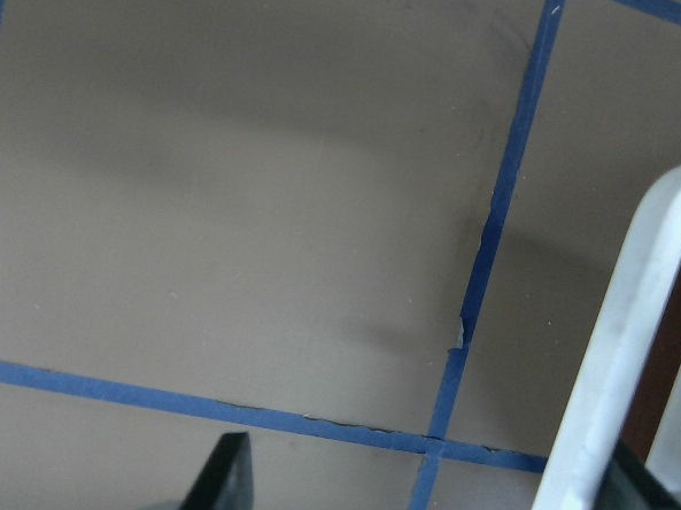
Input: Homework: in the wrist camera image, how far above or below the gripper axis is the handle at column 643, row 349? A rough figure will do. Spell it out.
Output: Up by three centimetres
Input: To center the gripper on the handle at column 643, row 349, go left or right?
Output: Right
